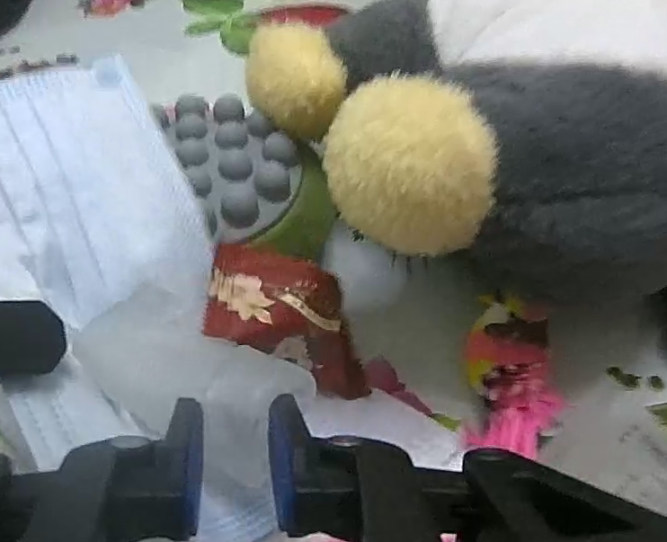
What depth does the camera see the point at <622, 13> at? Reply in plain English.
Looks like 0.227m.
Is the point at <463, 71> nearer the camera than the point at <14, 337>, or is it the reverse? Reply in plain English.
The point at <14, 337>.
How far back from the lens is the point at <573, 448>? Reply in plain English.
It's roughly 0.195m from the lens.
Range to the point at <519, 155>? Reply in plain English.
It's about 0.185m away.
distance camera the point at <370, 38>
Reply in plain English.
Roughly 0.265m from the viewpoint.
